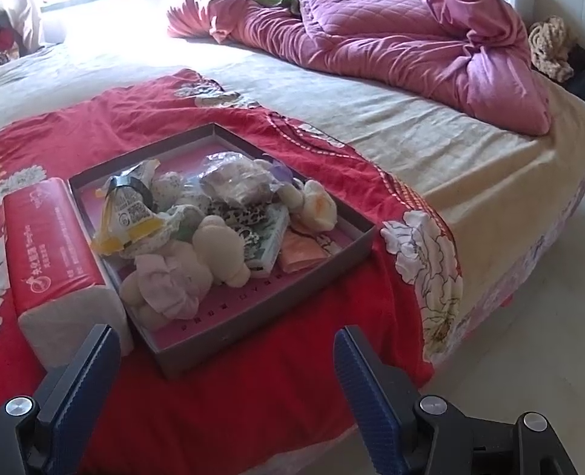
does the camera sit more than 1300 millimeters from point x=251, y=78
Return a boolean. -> False
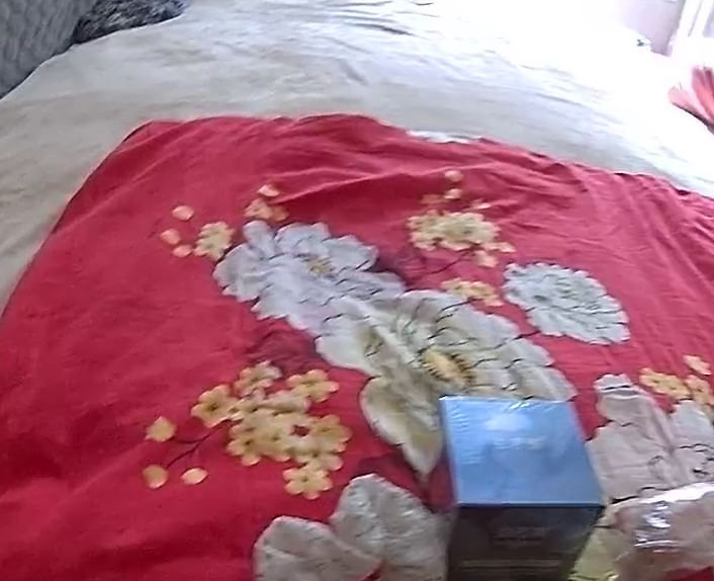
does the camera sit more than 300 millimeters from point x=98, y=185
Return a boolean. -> True
